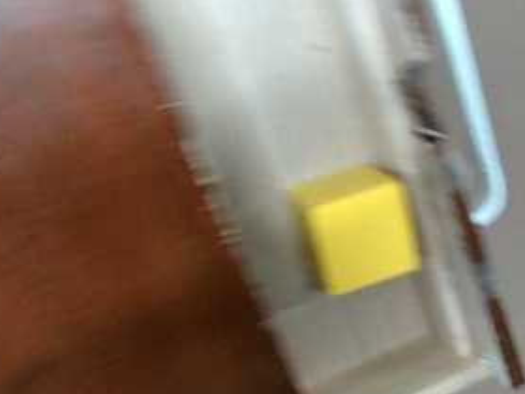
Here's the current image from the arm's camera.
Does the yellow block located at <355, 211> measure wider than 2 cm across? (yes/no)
yes
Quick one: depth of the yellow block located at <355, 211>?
about 366 mm
